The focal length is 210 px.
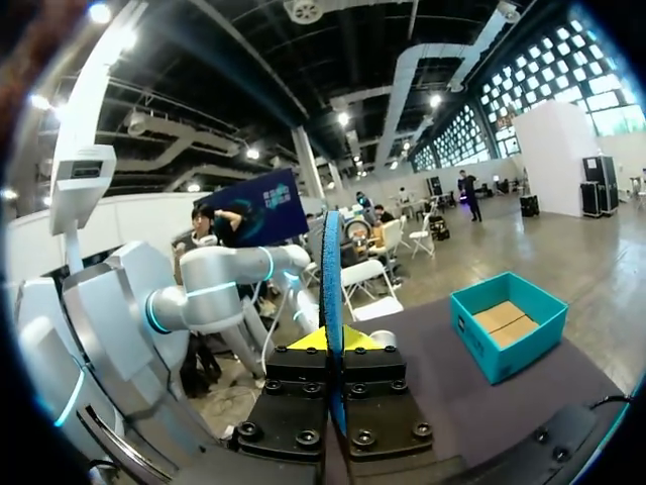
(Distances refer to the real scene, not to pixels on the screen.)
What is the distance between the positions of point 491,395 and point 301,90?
5.834 m

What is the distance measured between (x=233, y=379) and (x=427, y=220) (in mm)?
4304

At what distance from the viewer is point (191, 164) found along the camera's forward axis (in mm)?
4608

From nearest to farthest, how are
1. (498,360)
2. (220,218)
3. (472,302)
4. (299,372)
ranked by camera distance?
1. (299,372)
2. (498,360)
3. (472,302)
4. (220,218)

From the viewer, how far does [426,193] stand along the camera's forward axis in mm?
6620

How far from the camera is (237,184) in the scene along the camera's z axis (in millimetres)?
1759

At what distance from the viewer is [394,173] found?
6.719 metres

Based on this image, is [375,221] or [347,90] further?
[347,90]

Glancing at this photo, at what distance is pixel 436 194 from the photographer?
256.95 inches

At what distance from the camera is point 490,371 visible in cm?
39.5

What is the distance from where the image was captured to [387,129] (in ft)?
20.557

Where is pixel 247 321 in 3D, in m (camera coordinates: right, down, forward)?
(-0.789, 0.648, 1.689)

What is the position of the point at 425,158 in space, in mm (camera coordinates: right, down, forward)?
(3234, -3306, 6810)

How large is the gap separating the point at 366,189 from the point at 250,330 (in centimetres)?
572.5

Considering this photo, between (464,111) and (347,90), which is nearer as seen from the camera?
(347,90)

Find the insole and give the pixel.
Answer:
(331,282)

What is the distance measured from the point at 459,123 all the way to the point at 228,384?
30.419ft

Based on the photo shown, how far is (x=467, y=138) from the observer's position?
5.871m
